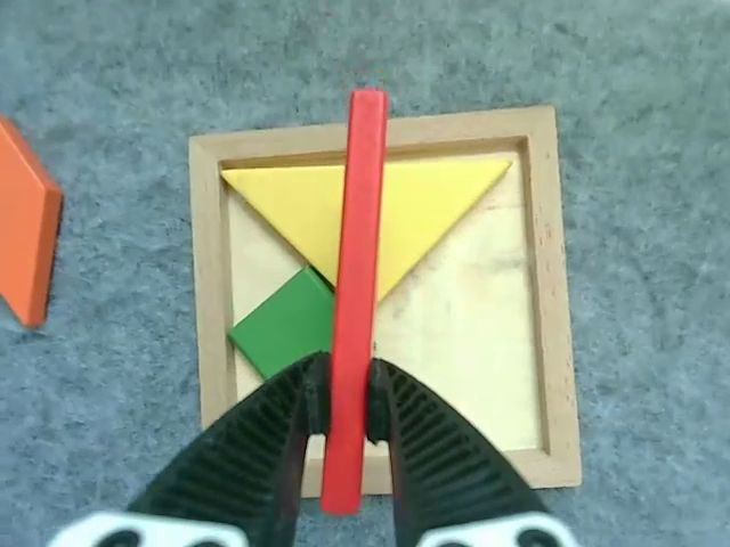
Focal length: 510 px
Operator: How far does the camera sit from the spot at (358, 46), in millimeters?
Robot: 180
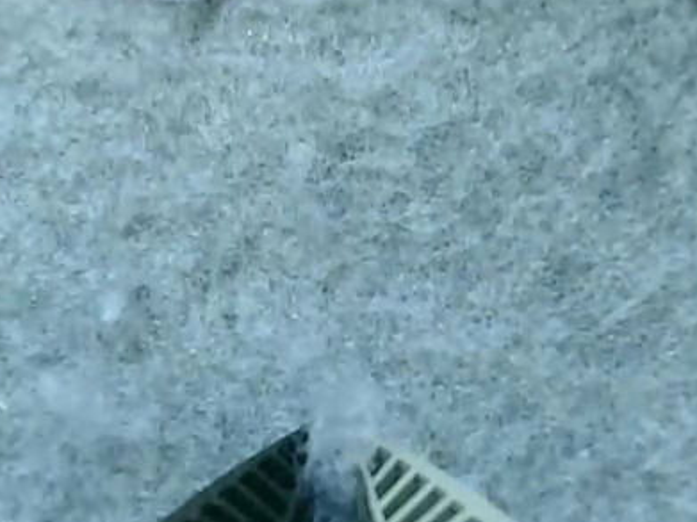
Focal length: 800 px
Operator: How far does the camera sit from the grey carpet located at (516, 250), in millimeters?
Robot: 131
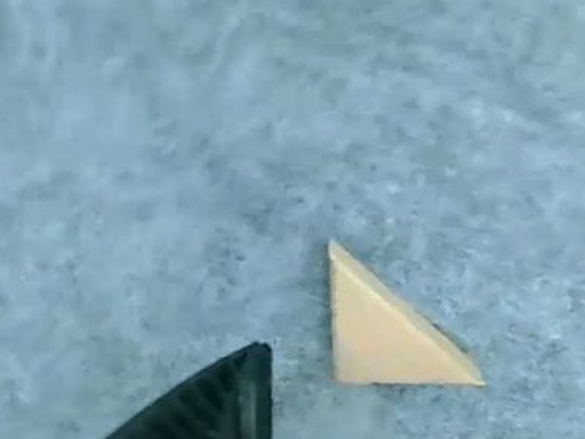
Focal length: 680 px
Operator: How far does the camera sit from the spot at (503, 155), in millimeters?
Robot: 143
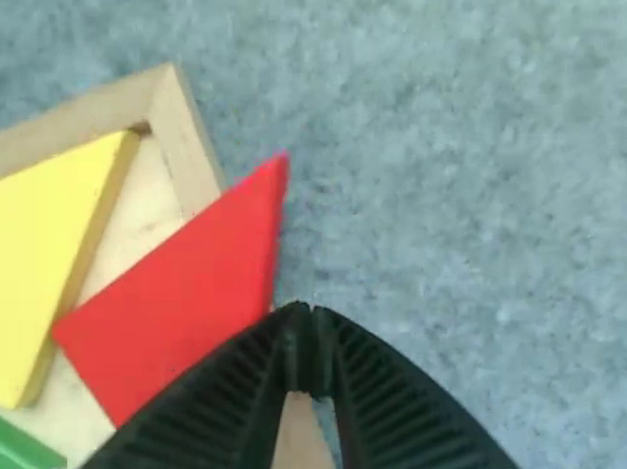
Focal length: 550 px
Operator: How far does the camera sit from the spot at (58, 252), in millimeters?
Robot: 125
